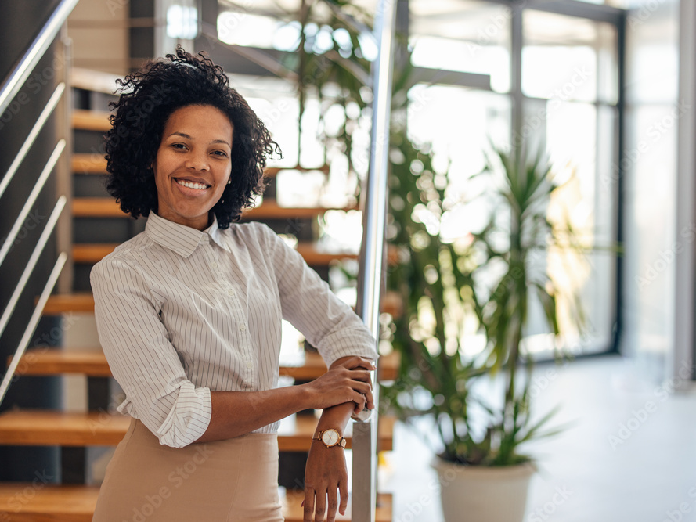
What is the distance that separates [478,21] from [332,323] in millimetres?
5113

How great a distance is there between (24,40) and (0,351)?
3.35ft

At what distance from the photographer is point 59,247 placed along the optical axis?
249 cm

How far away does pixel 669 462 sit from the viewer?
146 inches

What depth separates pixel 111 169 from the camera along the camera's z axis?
1279 mm

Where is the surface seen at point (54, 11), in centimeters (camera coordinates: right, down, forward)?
(-84, -71, 193)

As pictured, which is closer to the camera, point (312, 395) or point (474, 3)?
point (312, 395)

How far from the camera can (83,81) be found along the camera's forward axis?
9.54 feet

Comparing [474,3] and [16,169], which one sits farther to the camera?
[474,3]

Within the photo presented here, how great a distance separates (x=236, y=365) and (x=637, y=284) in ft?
18.0

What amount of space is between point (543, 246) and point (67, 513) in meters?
2.11

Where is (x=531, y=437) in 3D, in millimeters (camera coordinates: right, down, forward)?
(756, 727, 2838)

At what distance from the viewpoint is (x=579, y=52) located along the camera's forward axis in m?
6.30

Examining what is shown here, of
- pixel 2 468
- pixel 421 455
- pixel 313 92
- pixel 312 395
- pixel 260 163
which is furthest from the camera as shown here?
pixel 421 455

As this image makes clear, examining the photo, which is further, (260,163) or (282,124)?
(282,124)

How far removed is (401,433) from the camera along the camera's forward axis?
443 cm

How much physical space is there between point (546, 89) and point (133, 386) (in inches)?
226

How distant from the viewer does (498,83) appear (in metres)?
5.91

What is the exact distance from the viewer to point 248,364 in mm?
1219

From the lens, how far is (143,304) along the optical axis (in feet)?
3.67

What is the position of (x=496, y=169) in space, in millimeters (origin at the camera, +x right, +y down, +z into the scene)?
(1161, -715, 5362)

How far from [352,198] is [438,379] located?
3.03 ft

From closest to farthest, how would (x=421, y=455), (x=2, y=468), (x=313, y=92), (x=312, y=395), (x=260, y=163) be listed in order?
(x=312, y=395) < (x=260, y=163) < (x=2, y=468) < (x=313, y=92) < (x=421, y=455)
